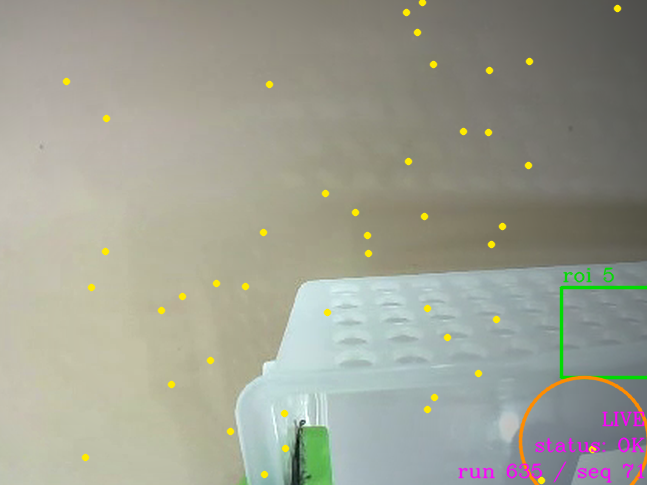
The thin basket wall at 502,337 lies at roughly 11.2 centimeters from the camera.
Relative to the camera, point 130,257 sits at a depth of 19.0 centimeters.
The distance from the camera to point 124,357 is 20.3 centimeters.
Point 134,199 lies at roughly 18.4 centimeters from the camera.
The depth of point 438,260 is 18.5 centimeters.
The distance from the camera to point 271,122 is 17.5 centimeters.
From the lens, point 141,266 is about 19.1 centimeters away.
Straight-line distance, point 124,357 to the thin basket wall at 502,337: 14.8 centimeters.
